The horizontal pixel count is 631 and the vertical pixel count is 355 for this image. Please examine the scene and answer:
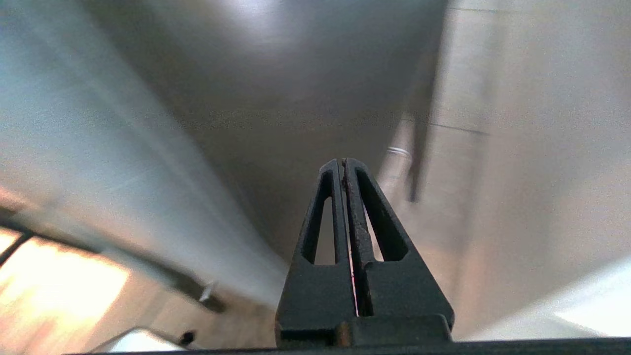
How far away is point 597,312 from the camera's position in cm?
23.6
